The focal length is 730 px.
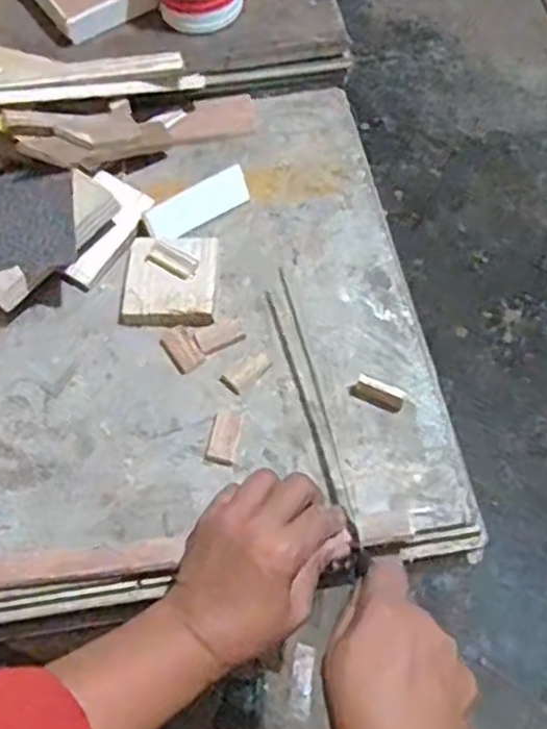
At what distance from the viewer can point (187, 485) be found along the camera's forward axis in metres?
0.526

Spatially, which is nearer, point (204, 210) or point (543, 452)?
point (204, 210)

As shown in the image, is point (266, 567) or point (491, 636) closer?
point (266, 567)

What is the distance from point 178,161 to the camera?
0.664 meters

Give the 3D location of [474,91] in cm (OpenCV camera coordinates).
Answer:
(53.2, -72.3, 189.8)

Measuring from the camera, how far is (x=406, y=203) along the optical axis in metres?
1.710

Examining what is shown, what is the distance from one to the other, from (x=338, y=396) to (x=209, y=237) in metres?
0.174

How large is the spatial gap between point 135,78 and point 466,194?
1.261 meters

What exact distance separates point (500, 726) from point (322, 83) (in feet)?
3.275

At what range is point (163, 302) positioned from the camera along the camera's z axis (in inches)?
22.80

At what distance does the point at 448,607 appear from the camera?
1.309 meters

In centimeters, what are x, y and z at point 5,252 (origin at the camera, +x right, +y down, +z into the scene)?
(-21.8, -9.1, 58.2)

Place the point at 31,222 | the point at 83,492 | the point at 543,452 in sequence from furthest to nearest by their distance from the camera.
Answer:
the point at 543,452, the point at 31,222, the point at 83,492

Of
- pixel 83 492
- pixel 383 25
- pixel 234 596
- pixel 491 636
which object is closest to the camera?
pixel 234 596

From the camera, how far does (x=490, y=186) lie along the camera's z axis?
5.755ft

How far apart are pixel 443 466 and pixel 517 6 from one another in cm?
199.0

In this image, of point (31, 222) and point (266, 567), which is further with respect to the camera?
point (31, 222)

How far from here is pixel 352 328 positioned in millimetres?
583

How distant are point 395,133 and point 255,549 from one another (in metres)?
1.597

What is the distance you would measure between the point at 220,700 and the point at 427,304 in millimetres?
842

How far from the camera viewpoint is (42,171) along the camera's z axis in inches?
23.64

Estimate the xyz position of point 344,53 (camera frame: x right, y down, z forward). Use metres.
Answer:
(0.069, -0.302, 0.688)

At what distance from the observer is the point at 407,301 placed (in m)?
0.597
